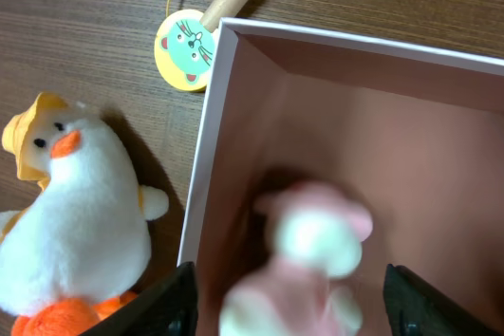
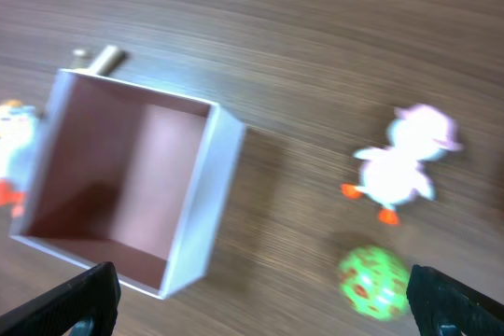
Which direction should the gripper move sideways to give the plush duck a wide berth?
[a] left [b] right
[a] left
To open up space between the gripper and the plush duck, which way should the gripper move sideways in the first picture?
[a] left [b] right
[b] right
